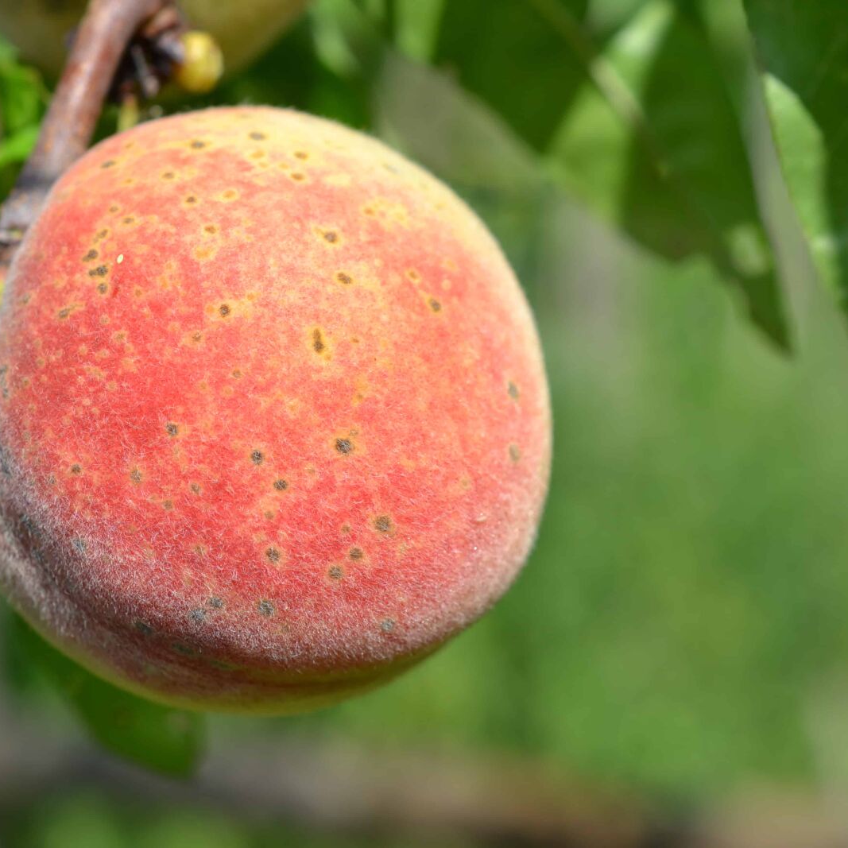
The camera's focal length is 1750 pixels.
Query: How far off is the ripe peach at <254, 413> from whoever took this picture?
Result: Approximately 19.4 cm.
